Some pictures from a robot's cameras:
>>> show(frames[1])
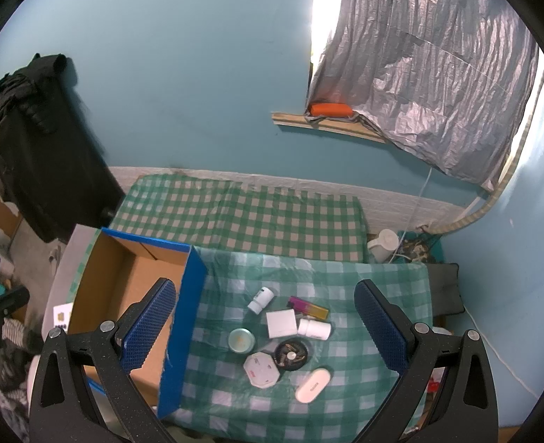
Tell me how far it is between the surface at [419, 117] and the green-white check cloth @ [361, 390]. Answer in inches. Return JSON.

{"estimate_in": 32.2}

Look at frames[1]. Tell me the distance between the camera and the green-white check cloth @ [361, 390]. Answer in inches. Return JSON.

{"estimate_in": 11.6}

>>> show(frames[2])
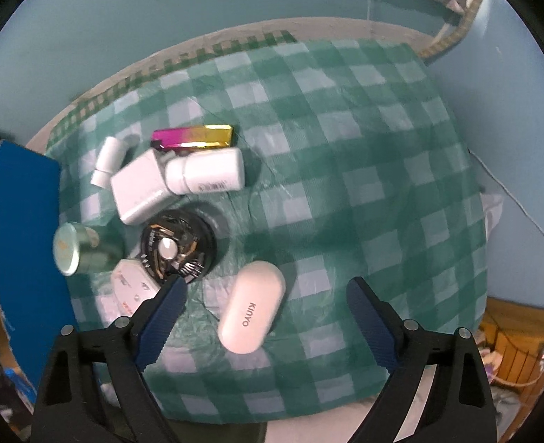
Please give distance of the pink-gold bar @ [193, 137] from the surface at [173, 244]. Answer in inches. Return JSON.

{"estimate_in": 3.7}

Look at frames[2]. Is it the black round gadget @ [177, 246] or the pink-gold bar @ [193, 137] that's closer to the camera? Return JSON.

{"estimate": "black round gadget"}

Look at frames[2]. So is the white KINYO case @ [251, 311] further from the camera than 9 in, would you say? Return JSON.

{"estimate": false}

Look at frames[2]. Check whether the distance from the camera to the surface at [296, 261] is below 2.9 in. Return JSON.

{"estimate": false}

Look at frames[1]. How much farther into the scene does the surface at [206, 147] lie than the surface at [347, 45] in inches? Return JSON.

{"estimate_in": 15.3}

